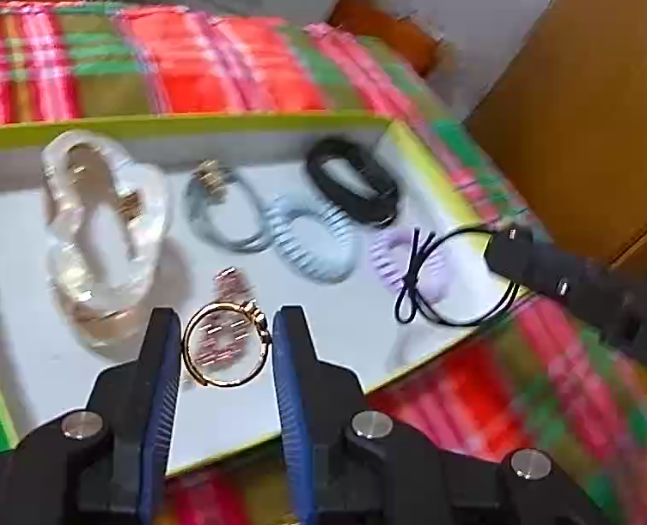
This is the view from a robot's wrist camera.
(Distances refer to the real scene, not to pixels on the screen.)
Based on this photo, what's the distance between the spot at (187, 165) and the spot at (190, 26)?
approx. 136 millimetres

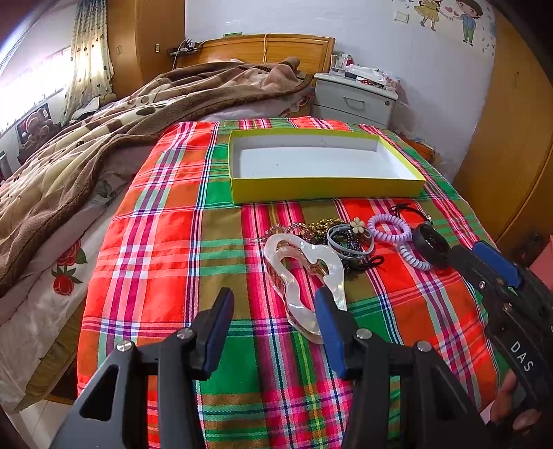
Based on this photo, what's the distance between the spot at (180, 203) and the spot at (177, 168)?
approx. 88 millimetres

